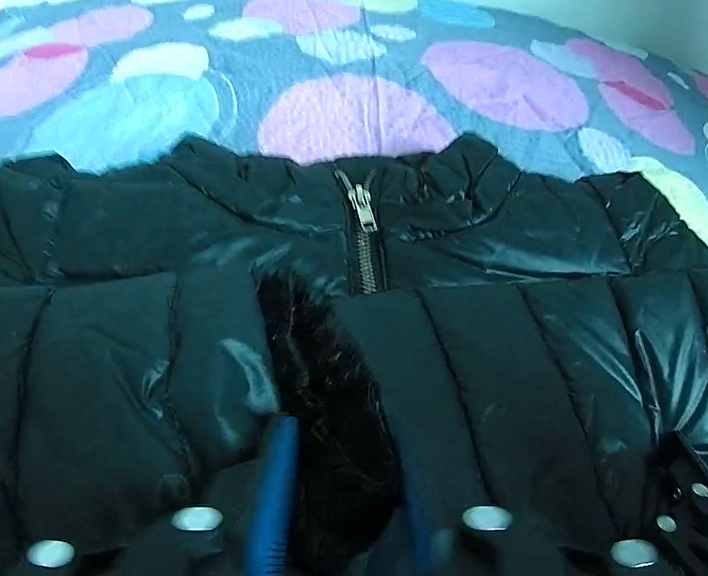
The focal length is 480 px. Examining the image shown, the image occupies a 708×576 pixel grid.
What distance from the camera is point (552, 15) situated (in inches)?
21.26

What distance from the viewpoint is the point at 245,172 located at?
8.92 inches

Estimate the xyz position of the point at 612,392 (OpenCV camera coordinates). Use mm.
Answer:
(103, 40, 170)

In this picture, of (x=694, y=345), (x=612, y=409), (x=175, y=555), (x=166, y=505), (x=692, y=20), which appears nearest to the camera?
(x=175, y=555)

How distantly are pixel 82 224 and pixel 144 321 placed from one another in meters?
0.078

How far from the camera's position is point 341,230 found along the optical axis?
8.54 inches

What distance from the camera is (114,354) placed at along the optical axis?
0.134 metres

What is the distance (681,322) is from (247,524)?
0.697 ft

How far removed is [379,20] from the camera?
44.4 centimetres

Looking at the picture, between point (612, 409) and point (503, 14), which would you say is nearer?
point (612, 409)

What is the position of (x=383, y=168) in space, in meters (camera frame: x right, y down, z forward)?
(0.016, -0.062, 0.248)

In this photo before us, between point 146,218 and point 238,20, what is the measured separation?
0.326 m

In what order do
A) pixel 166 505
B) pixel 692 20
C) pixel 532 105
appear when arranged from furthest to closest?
pixel 692 20 > pixel 532 105 > pixel 166 505

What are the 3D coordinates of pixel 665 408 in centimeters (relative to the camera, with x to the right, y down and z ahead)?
(13.5, 5.1, 17.3)

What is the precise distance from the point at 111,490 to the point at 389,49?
402mm

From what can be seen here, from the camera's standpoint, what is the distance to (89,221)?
190mm

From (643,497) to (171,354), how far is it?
171 millimetres

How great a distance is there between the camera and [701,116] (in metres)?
0.436

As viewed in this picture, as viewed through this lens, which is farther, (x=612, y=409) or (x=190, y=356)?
(x=612, y=409)

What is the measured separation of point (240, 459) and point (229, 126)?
242mm

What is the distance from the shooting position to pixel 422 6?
49.2 centimetres

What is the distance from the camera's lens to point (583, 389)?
0.558ft

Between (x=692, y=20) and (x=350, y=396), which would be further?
(x=692, y=20)
